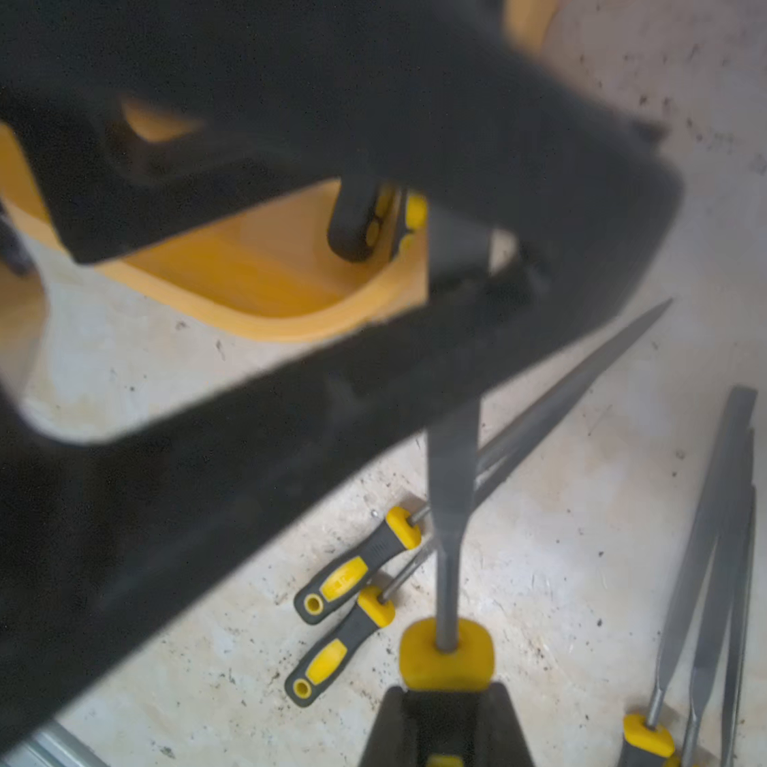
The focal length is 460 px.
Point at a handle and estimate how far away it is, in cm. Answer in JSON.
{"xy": [396, 537], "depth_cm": 17.7}
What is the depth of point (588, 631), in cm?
17.3
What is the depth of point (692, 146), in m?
0.14
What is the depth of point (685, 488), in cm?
15.7
